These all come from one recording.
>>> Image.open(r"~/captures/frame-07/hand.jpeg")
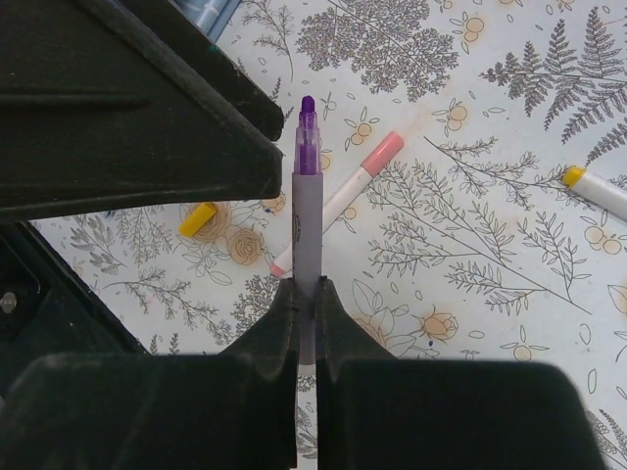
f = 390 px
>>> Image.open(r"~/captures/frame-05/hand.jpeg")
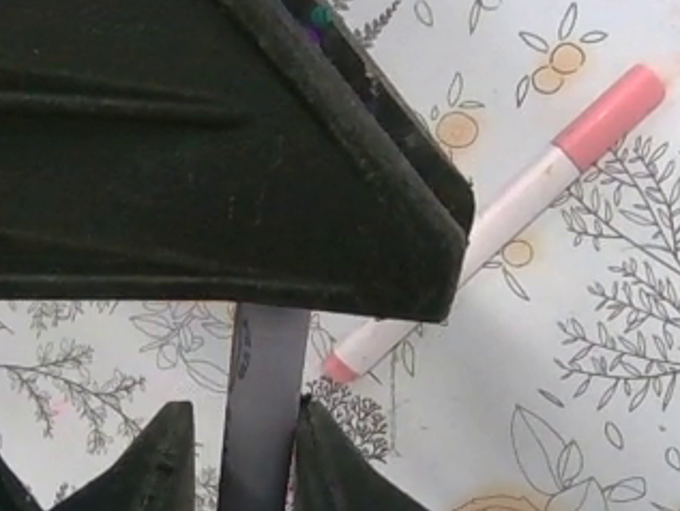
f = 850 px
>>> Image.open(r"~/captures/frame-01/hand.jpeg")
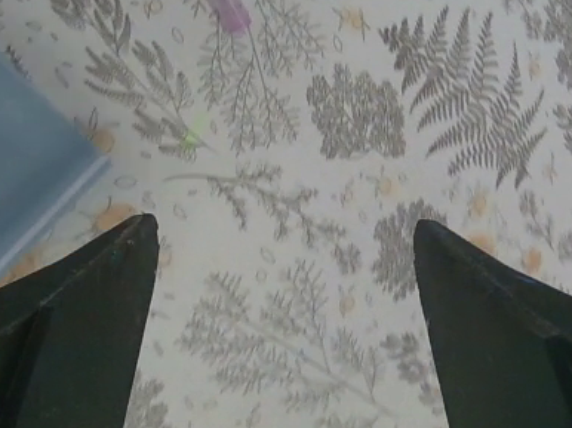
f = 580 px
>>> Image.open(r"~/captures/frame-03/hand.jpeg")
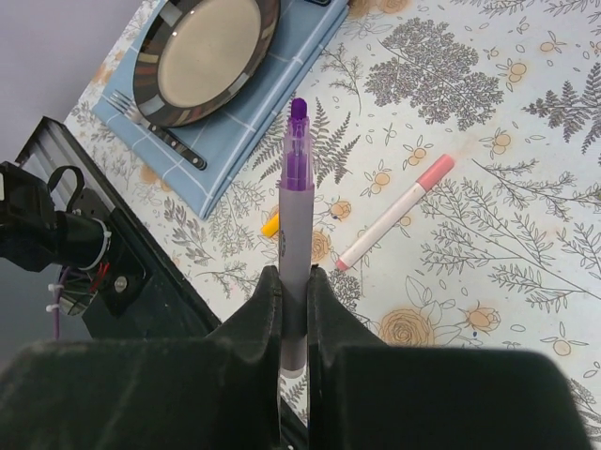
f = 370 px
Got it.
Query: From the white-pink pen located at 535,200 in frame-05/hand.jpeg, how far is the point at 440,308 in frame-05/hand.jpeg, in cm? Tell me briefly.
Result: My estimate is 14.6 cm.
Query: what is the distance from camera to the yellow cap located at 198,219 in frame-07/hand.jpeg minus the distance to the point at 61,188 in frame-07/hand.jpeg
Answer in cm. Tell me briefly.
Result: Something like 20.3 cm.
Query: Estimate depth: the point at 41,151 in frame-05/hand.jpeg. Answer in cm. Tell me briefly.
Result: The camera is 9.8 cm from the point at 41,151 in frame-05/hand.jpeg.
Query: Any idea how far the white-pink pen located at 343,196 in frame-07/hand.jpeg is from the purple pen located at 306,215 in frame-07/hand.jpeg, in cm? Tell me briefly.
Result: It comes to 12.4 cm.
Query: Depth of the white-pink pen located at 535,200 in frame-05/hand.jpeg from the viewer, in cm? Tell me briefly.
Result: 24.7 cm.
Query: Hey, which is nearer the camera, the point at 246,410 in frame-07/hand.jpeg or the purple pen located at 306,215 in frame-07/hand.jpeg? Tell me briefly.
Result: The point at 246,410 in frame-07/hand.jpeg, it seems.
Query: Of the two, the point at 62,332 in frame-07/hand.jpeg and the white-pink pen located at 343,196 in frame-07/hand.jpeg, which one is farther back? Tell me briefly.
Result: It would be the point at 62,332 in frame-07/hand.jpeg.
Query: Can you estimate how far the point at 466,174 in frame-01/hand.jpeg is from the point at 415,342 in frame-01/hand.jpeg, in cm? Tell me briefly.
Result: About 11.3 cm.
